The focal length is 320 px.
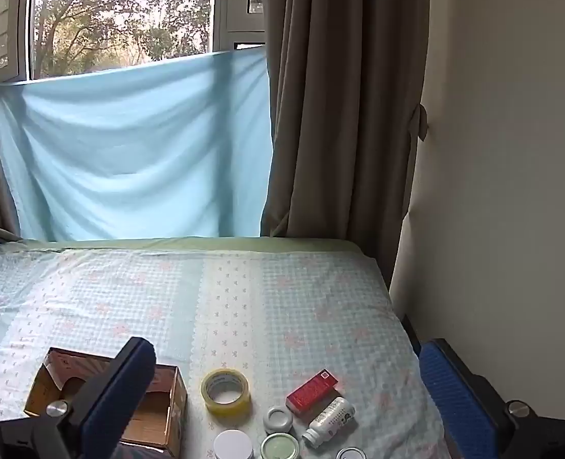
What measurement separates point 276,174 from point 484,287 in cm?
68.4

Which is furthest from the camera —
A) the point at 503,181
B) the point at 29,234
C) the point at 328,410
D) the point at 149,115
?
the point at 29,234

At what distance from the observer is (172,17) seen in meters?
0.90

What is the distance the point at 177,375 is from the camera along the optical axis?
50.3 centimetres

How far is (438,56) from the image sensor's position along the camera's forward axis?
75.3 cm

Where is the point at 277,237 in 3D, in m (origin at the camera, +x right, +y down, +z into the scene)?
(-0.017, 0.027, 1.107)

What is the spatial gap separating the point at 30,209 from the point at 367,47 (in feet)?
5.14

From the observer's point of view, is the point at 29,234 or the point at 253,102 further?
the point at 29,234

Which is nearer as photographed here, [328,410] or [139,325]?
[328,410]

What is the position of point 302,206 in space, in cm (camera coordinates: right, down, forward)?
(6.4, -7.4, 102.5)

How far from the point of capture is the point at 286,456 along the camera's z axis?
42.4cm

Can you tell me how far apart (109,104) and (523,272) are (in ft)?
4.45

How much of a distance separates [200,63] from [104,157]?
1.699ft

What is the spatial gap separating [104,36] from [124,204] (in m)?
0.70

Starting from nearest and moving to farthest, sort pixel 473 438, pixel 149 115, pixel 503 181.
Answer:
pixel 473 438 → pixel 503 181 → pixel 149 115

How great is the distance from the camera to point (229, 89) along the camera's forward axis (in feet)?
3.33

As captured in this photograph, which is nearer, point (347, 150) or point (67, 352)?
point (67, 352)

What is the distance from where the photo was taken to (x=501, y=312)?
0.54 metres

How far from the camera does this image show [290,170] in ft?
3.15

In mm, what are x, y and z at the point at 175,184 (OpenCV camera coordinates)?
(-412, -178, 1160)

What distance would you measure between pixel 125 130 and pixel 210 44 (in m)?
0.45

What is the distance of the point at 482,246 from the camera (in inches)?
24.71

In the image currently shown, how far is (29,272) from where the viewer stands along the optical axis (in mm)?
837
